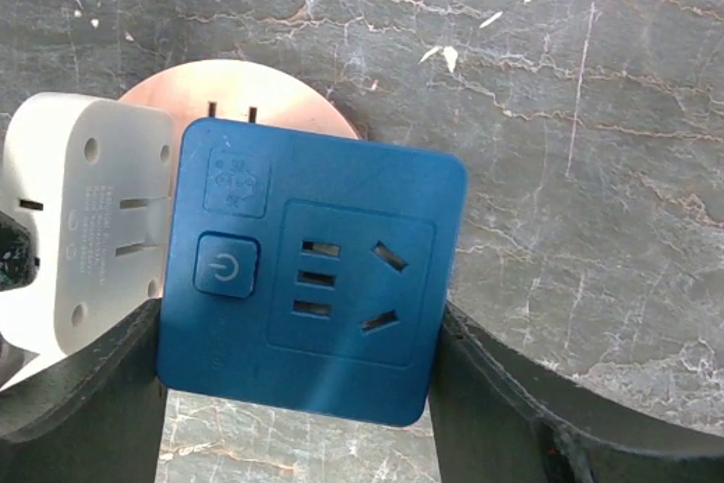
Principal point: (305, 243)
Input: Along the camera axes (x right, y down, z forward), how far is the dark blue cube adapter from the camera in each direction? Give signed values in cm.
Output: (0.3, -0.5, 12.2)
